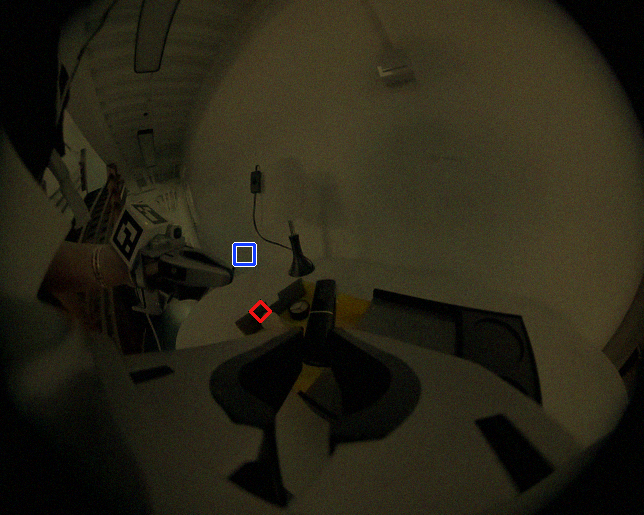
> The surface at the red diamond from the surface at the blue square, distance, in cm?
approx 113.1 cm
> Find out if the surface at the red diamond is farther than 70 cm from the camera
no
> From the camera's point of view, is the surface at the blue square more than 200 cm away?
no
